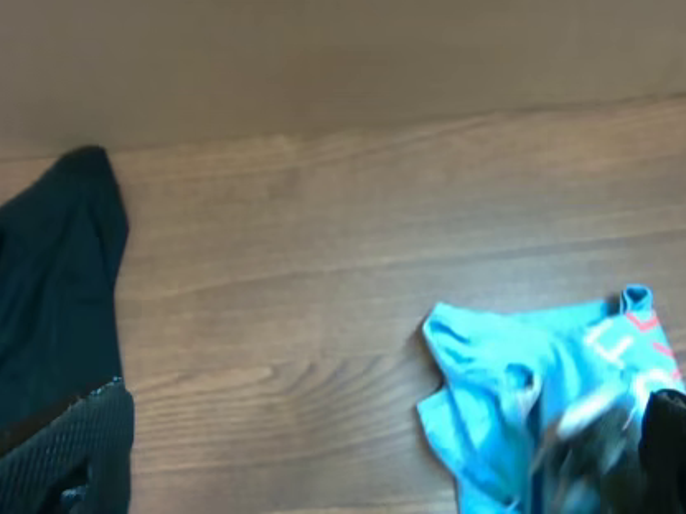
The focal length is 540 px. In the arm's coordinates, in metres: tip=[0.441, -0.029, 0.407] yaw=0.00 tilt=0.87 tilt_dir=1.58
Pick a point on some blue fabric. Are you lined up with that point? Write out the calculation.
Blue fabric: pixel (523, 363)
Where the gripper would land if it went straight down: (390, 444)
Gap right in the picture ≈ 0.115 m
Gap up in the picture ≈ 0.065 m
Picture right, in the arm's axes = (cos(yaw), sin(yaw)) = (cos(0.00), sin(0.00)) = (1.000, 0.000)
Picture up, in the arm's axes = (-sin(yaw), cos(yaw)) = (0.000, 1.000)
Move = gap right × picture right + gap up × picture up = 0.115 × (1.000, 0.000) + 0.065 × (0.000, 1.000) = (0.115, 0.065) m
Target = tip + move = (0.441, -0.029) + (0.115, 0.065) = (0.556, 0.036) m
Distance to move = √(0.115² + 0.065²) = 0.132 m
Lined up (within 0.02 m)? 0.132 ≥ 0.02, so no
